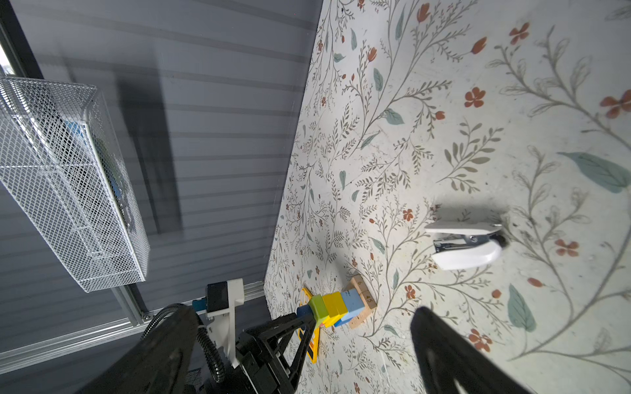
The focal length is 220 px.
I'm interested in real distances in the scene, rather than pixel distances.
### Please determine how far apart the spot at pixel (355, 128) and the spot at pixel (471, 196) are. Spell it out.
eighteen centimetres

### From the camera, how far is the spot at pixel (349, 211)? Spell it out.
thirty-seven centimetres

### Camera-to-spot at pixel (162, 366) range? Spell it out.
seven centimetres

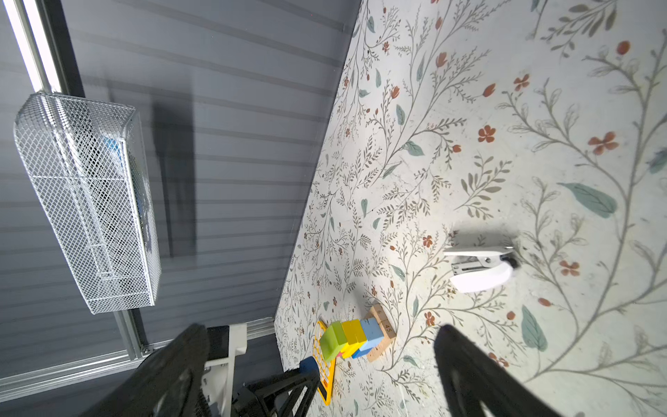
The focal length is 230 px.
### Please determine how far apart the spot at pixel (254, 55) and the spot at pixel (564, 182) are. Spell it out.
forty-six centimetres

### From the camera, how far is the spot at pixel (440, 22)? Spell it out.
twenty-seven centimetres

### Camera-to-spot at pixel (564, 182) range? Spell it out.
eighteen centimetres

